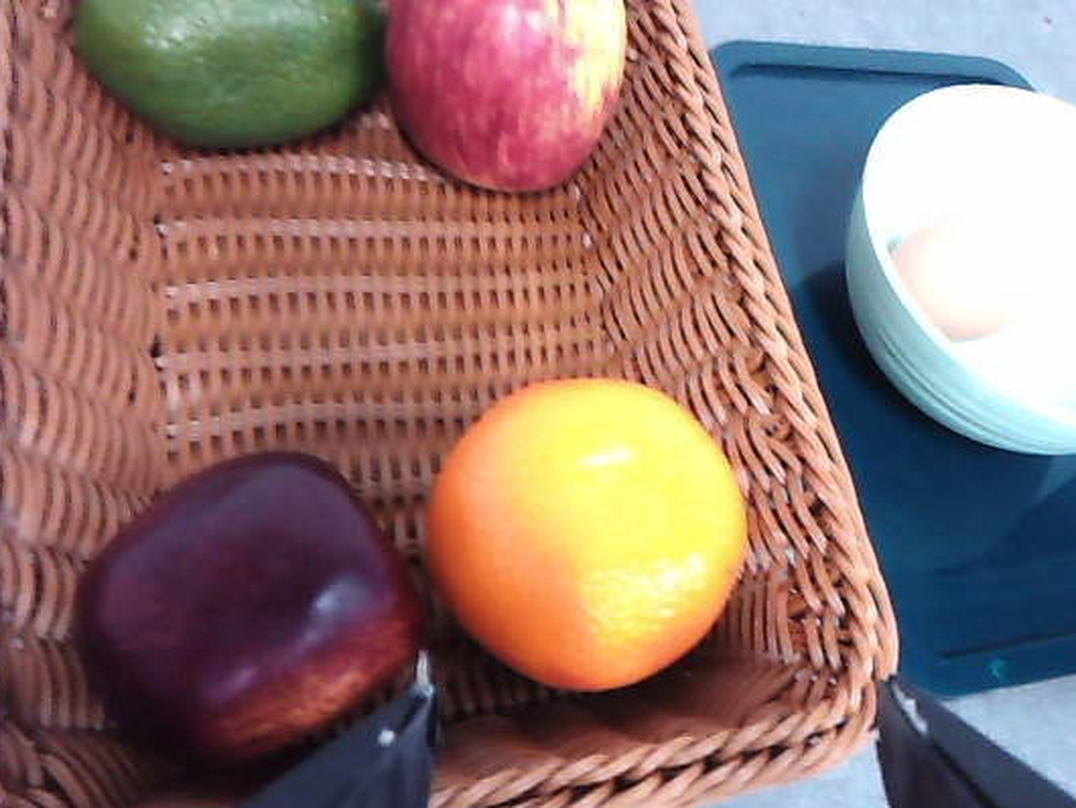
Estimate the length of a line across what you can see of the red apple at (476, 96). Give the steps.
True size ≈ 6.7 cm
Edges: (392, 96), (618, 96)
Apparent size = 618 - 392 = 226 px
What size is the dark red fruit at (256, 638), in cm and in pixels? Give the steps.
True size ≈ 5.7 cm
Edges: (159, 498), (319, 728)
Apparent size = √((319 - 159)² + (728 - 498)²) = 280 px
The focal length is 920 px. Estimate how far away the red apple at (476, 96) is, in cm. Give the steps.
Depth = focal length × true size / apparent size = 920 × 6.7 / 226 = 27.3 cm
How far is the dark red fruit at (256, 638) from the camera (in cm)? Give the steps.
Depth = focal length × true size / apparent size = 920 × 5.7 / 280 = 18.7 cm
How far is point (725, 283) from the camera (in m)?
0.265
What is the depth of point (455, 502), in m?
0.212
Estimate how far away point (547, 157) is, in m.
0.280
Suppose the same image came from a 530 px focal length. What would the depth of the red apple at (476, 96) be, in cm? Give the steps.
Depth = focal length × true size / apparent size = 530 × 6.7 / 226 = 15.7 cm
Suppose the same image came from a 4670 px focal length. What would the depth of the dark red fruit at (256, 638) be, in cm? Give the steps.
Depth = focal length × true size / apparent size = 4670 × 5.7 / 280 = 95.1 cm
